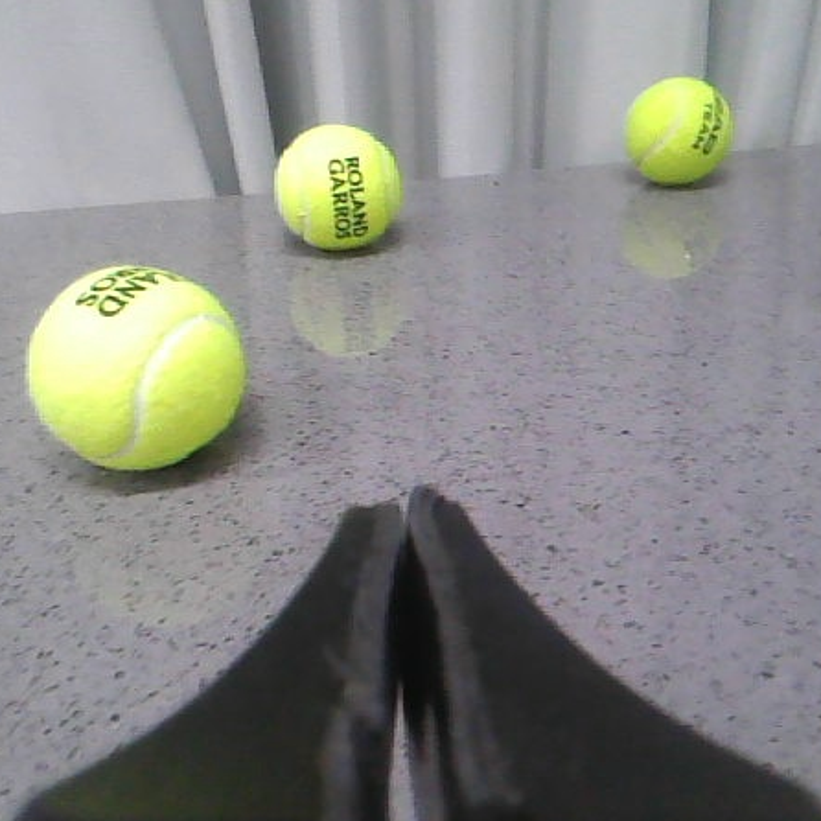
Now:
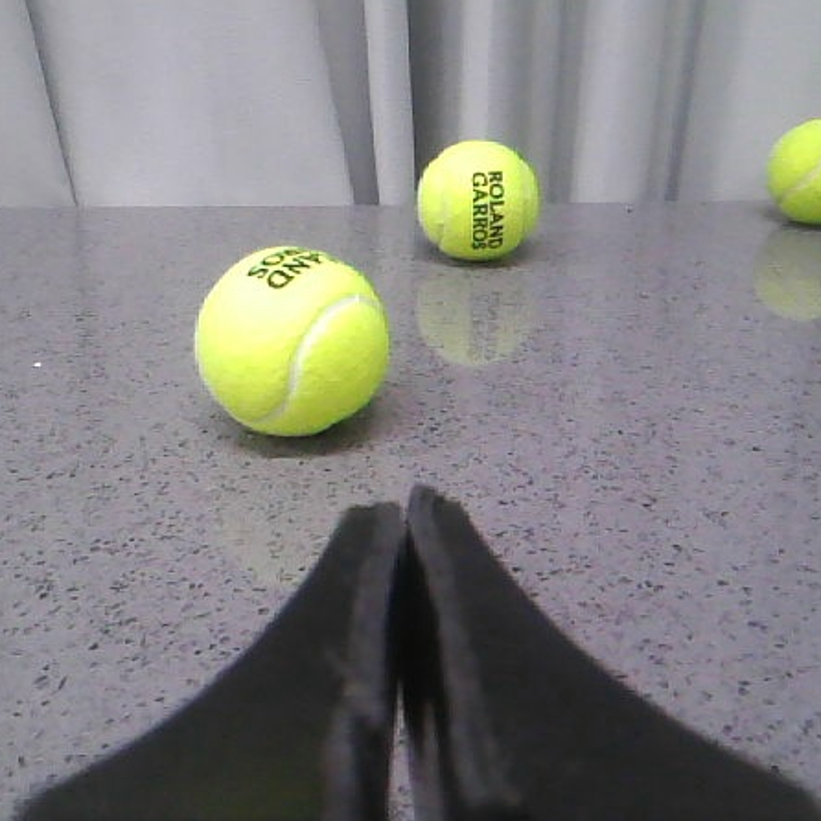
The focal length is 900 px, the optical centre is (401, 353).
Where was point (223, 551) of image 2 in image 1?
[75, 609]
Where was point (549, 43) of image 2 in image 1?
[401, 16]
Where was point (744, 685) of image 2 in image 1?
hidden
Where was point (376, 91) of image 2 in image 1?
[226, 75]
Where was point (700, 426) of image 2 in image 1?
[571, 412]
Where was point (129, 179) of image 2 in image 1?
out of view
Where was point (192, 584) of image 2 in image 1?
[40, 652]
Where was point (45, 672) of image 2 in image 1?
out of view
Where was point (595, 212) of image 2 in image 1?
[462, 187]
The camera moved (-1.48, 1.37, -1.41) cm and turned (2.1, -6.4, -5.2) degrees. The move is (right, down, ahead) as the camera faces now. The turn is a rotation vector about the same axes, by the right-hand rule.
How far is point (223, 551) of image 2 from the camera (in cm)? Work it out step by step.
In image 1: (75, 609)
Lens distortion: small
Corrected for the turn = (75, 609) rotated by (-2.1, 6.4, 5.2) degrees = (159, 610)
Shift in x = 159 − 223 = -64 px
Pixels from centre = 159 − 401 = -242 px
Depth = (focal length × move right − pixels from centre × move ahead) ÷ shift = (900 × (-1.48) − (-242) × (-1.41)) ÷ (-64) = (-1332 − 341.22) ÷ (-64) = -1673.22 ÷ (-64) = 26.1 cm
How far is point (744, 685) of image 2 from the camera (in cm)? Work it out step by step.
In image 1: hidden, so can't triangulate
Depth ≈ 21.7 cm
